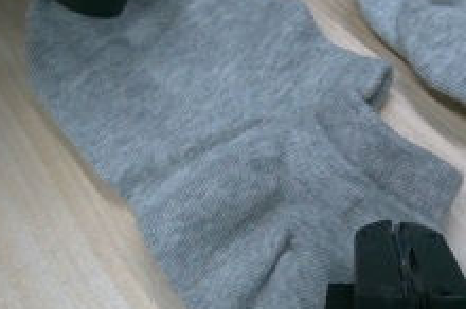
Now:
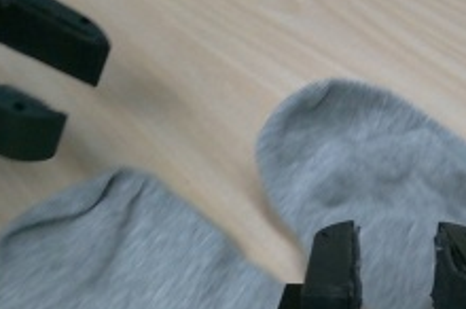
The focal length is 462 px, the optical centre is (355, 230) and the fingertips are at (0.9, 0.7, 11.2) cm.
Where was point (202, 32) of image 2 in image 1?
out of view
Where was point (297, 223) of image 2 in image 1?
[398, 27]
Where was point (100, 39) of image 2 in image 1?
out of view
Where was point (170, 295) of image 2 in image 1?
[242, 68]
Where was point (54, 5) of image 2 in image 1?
out of view
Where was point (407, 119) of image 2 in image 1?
out of view
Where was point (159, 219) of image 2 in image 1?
out of view
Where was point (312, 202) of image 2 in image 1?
out of view
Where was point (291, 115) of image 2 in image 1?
out of view
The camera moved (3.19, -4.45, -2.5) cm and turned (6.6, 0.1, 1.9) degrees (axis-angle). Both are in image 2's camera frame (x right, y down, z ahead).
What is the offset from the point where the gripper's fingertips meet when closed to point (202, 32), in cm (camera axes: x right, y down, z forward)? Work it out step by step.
Match in image 1: out of view, so can't triangulate
Depth ≈ 24.1 cm
Right of the camera = (x − centre x) × depth / focal length = (202 − 355) × 24.1 / 462 = -8.0 cm
Down from the camera = (y − centre y) × depth / focal length = (32 − 230) × 24.1 / 462 = -10.3 cm
From the fingertips = (right, down, depth) − fingertips = (-8.0, -10.3, 24.1) − (0.9, 0.7, 11.2) = (-8.9, -11.0, 12.9) cm
If I closed now, would that point be between the fingertips? no
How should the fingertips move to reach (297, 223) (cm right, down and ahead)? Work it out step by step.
Match in image 1: (398, 27)
Lens distortion: small
Corrected for the turn = (398, 27) rotated by (-6.6, -0.1, -1.9) degrees = (390, 86)
Shift in y = 86 − 223 = -137 px
Pixels from centre = 86 − 230 = -144 px
Depth = (focal length × move down − pixels from centre × move ahead) / shift = (462 × (-4.45) − (-144) × (-2.5)) / (-137) = (-2055.9 − 360) / (-137) = -2415.9 / (-137) = 17.6 cm
Right of the camera = (x − centre x) × depth / focal length = (297 − 355) × 17.6 / 462 = -2.2 cm
Down from the camera = (y − centre y) × depth / focal length = (223 − 230) × 17.6 / 462 = -0.3 cm
From the fingertips = (right, down, depth) − fingertips = (-2.2, -0.3, 17.6) − (0.9, 0.7, 11.2) = (-3.1, -1.0, 6.4) cm
If I closed now, would that point be between the fingertips? no
